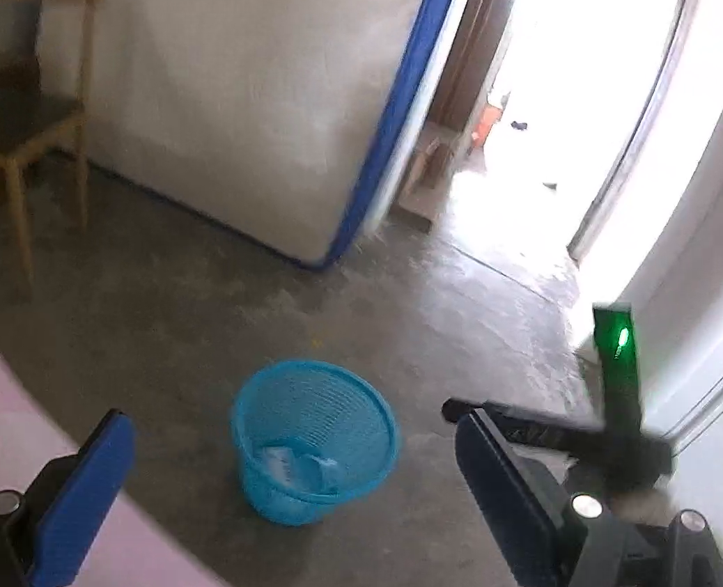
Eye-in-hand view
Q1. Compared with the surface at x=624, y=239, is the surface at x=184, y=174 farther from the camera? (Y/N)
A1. N

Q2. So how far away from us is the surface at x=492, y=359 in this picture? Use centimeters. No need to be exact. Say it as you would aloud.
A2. one hundred twenty-four centimetres

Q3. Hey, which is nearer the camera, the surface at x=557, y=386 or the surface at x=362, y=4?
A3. the surface at x=362, y=4

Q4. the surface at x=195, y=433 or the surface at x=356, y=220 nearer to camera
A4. the surface at x=195, y=433

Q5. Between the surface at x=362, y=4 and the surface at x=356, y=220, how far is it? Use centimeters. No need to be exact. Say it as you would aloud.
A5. fifty-eight centimetres

